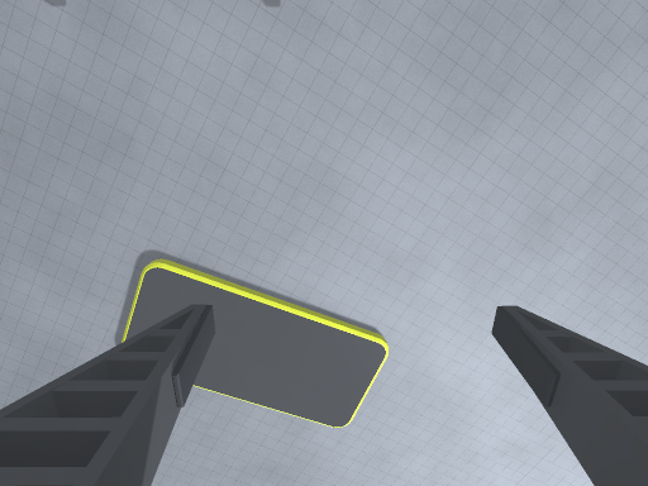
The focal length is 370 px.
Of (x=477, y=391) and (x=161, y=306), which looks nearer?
(x=161, y=306)

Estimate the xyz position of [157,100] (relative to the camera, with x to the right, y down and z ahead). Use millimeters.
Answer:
(-77, -66, 174)

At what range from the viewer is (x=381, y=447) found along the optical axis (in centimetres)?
25.1

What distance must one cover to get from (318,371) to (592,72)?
0.21m

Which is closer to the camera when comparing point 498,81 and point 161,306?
point 498,81

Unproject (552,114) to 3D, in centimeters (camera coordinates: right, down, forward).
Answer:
(11.2, -6.3, 18.3)

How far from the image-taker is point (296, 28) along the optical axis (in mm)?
166

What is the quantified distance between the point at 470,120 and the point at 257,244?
0.12 meters

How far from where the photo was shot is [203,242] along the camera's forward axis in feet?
0.65

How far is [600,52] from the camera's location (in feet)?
0.57

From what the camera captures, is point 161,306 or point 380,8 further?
point 161,306

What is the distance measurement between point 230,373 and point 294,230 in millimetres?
92

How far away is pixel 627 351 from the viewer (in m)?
0.23

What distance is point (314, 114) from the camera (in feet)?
0.59

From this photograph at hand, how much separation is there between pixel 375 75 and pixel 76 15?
0.13 m

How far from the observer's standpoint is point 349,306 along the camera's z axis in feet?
0.70

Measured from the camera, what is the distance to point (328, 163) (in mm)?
187
